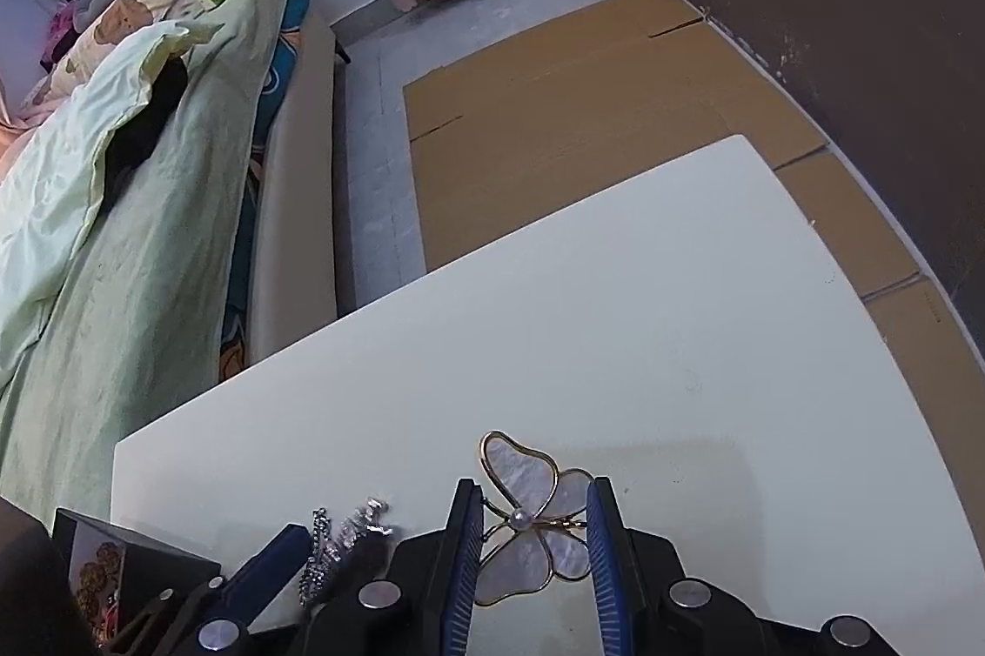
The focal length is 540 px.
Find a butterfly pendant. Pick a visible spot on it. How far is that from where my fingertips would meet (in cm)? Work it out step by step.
Where the fingertips would meet: at (535, 507), depth ≈ 12.9 cm
Butterfly pendant: at (546, 515), depth ≈ 12.8 cm
Forward = object depth − fingertip depth = 12.8 − 12.9 = -0.1 cm
Right of the fingertips ≈ 0.3 cm
Down from the fingertips ≈ 0.2 cm
Distance = √(forward² + right² + down²) = √((-0.1)² + 0.3² + 0.2²) = 0.4 cm
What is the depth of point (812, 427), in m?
0.163
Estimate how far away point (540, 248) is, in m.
0.235
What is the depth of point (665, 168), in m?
0.227
